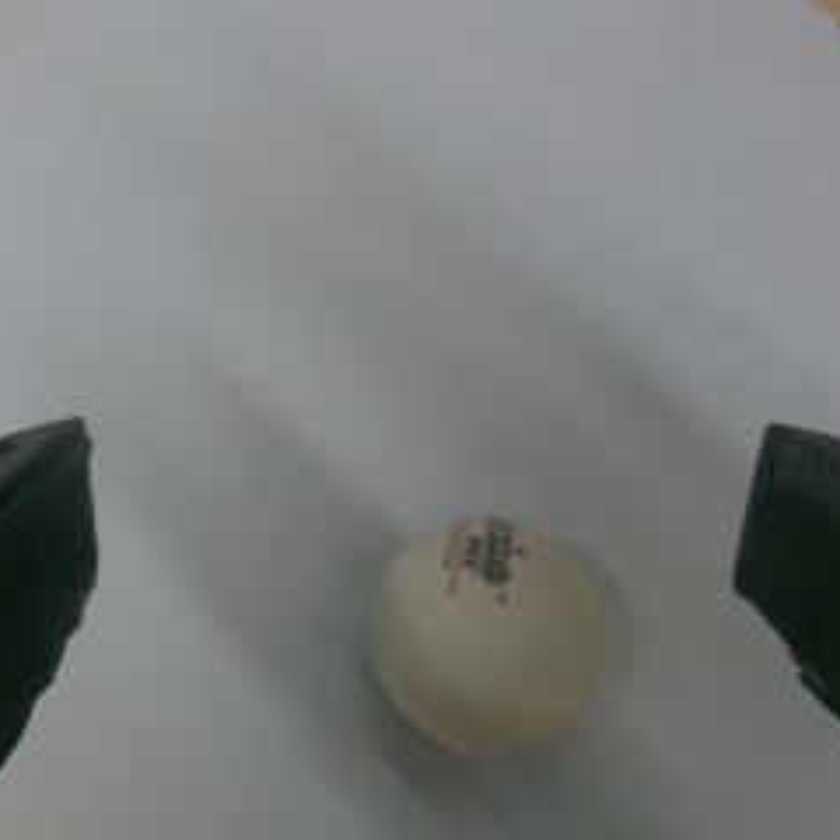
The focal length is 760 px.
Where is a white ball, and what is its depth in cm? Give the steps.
Position in the image: (488, 635)
Edges: (381, 582), (594, 689)
Apparent size = √((594 − 381)² + (689 − 582)²) = 238 px
Physical size ≈ 3.8 cm
Distance from the camera = focal length × physical size ÷ apparent size = 760 × 3.8 ÷ 238 = 12.1 cm
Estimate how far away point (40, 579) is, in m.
0.072
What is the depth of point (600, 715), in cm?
15.1
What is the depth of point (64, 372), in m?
0.177
